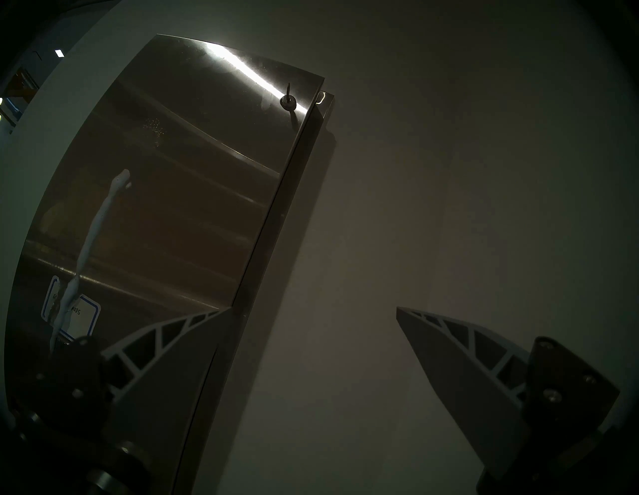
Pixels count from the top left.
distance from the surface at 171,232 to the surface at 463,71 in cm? 67.0
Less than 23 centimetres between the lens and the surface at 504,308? No.
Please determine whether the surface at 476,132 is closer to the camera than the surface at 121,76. No.
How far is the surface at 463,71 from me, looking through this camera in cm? 47.8
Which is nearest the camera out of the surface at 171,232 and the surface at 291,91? surface at 171,232
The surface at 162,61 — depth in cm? 31.0
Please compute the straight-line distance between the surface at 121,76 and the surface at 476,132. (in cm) 62.7
